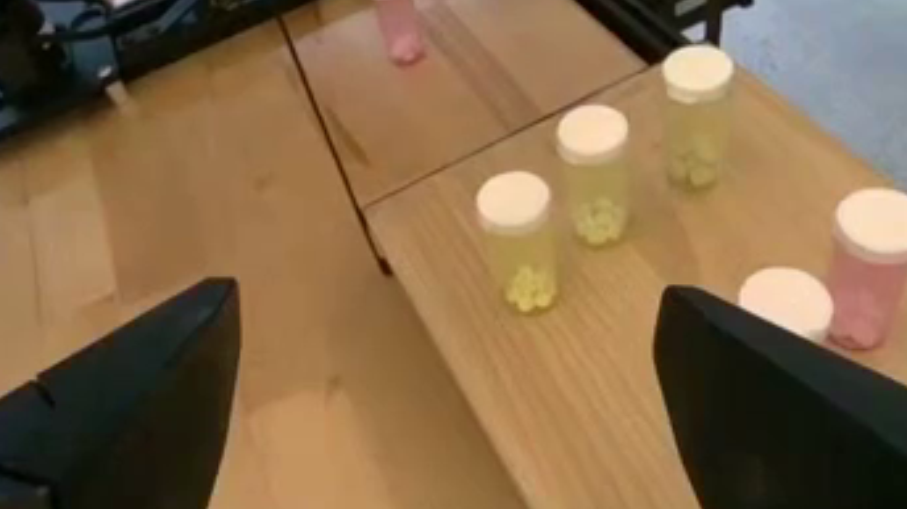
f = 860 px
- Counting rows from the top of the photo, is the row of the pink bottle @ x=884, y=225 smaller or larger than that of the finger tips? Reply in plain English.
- The row number is smaller for the pink bottle @ x=884, y=225.
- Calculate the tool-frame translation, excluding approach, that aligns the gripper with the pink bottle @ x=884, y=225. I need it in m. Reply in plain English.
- Shift 0.151 metres right and 0.050 metres down.
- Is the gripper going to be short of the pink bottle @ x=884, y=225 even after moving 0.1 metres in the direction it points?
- Yes.
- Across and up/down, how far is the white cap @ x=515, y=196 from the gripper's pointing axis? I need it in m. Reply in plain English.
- It's 0.041 metres right and 0.058 metres down in the gripper's frame.
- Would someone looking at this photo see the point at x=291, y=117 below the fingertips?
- No.
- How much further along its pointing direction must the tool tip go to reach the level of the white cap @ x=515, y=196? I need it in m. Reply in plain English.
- 0.198 metres more.
